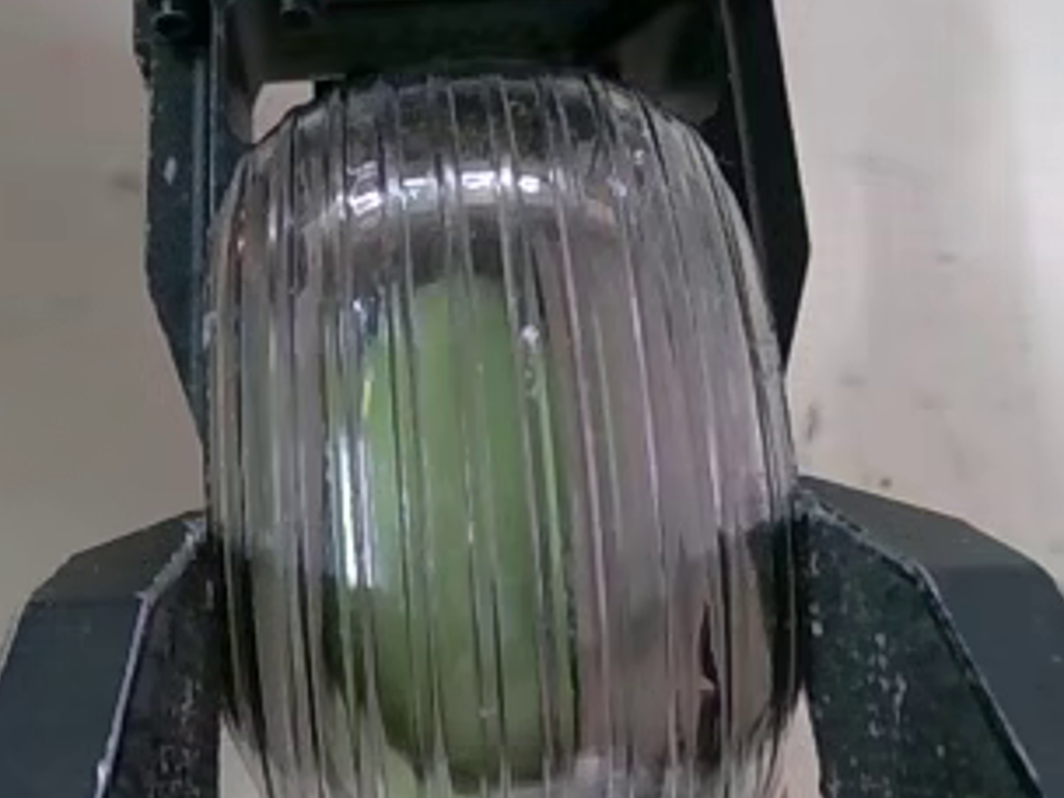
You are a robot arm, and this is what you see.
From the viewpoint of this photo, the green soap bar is 8.6 centimeters away.
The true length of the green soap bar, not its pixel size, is 3.2 centimeters.
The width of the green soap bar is 1.3 centimeters.
